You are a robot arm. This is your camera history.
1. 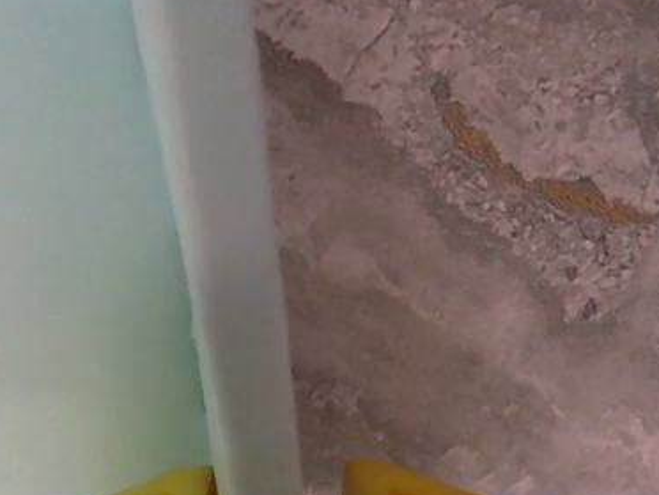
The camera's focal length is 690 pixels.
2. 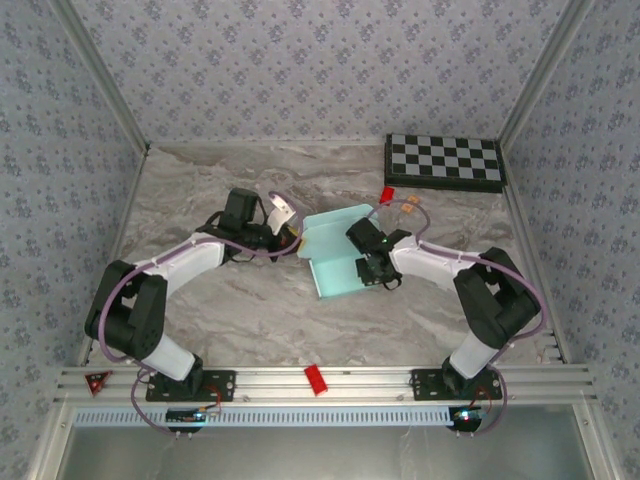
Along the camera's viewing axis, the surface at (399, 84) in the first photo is 99 millimeters out.
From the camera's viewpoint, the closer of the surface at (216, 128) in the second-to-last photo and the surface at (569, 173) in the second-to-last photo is the surface at (216, 128) in the second-to-last photo.
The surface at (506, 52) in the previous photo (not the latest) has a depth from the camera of 100 millimeters.
